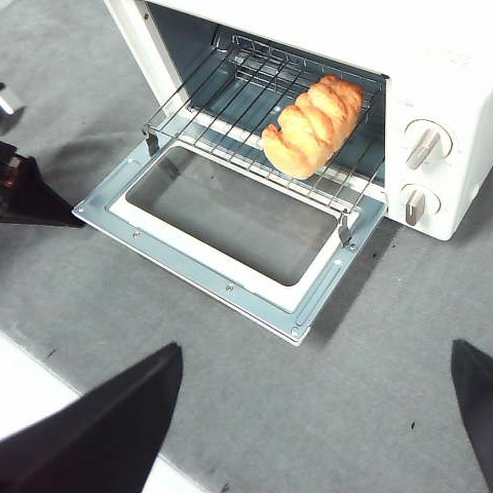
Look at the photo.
fingertip move to the oven at (472,62) ... right 10.2 centimetres; up 7.4 centimetres; forward 22.3 centimetres
